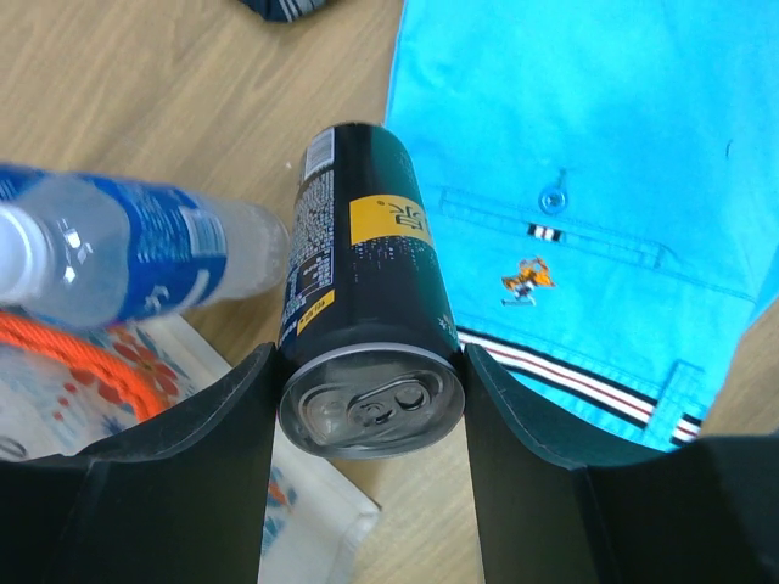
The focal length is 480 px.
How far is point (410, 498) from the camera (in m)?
0.339
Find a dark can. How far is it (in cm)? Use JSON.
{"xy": [369, 346], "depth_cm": 12.3}
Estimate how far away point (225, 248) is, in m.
0.239
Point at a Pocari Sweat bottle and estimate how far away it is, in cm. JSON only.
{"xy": [101, 250], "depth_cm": 16.7}
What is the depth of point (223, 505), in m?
0.090
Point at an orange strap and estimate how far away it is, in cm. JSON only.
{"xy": [22, 333], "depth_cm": 21.5}
